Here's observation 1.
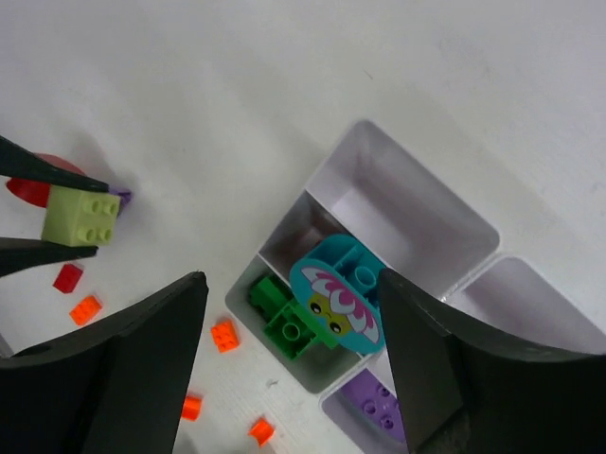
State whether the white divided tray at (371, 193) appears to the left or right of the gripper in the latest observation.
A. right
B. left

A.

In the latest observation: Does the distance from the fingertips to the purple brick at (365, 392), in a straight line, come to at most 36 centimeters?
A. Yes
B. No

A.

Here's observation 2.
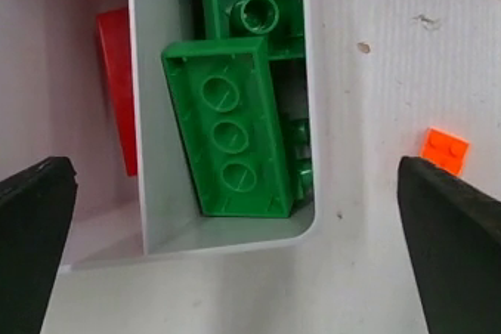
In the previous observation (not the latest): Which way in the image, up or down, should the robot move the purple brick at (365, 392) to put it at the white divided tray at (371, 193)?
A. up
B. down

A.

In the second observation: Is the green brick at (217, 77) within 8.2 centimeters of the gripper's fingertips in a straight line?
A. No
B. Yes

B.

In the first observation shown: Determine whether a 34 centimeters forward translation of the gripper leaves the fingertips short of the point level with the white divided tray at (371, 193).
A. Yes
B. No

B.

